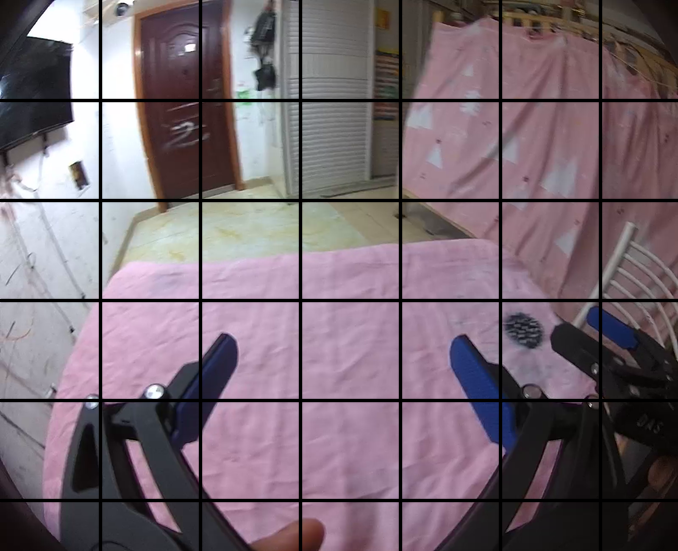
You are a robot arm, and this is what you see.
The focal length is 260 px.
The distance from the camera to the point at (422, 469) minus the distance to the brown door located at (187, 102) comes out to -1.5 m.
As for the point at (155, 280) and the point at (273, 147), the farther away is the point at (273, 147).
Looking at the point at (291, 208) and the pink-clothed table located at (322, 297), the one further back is the point at (291, 208).
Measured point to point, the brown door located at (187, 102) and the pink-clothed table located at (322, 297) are 2.5 m apart.
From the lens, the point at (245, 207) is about 2.1 m away.
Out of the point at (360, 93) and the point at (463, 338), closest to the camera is the point at (463, 338).
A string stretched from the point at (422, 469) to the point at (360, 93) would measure 2.2 m.
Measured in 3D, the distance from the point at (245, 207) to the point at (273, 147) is 0.6 m.
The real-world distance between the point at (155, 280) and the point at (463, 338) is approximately 0.3 m.
